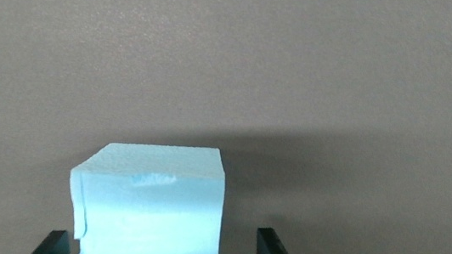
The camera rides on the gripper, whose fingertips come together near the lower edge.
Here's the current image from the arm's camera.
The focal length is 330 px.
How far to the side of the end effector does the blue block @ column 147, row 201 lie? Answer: Left 0.3 cm
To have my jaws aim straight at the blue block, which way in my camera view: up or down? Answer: Up
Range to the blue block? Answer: 11.5 cm
